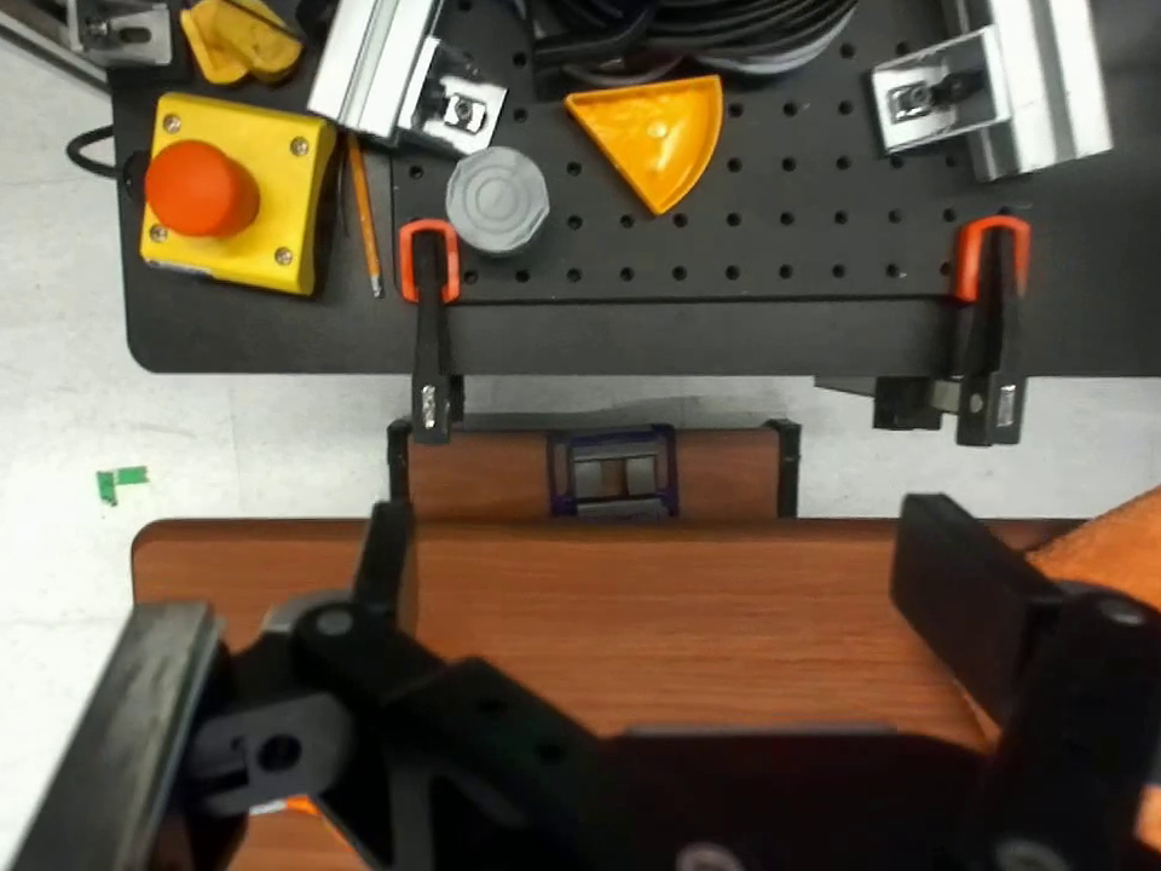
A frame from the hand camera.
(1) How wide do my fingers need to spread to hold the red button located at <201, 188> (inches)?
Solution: 1.7 in
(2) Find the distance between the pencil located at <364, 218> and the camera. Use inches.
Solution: 17.0 in
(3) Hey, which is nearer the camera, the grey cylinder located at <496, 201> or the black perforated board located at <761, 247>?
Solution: the grey cylinder
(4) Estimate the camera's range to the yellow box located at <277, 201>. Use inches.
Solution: 15.1 in
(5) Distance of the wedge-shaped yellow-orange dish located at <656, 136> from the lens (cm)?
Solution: 41.6 cm
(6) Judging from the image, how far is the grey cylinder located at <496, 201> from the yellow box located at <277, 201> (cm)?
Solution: 9.6 cm
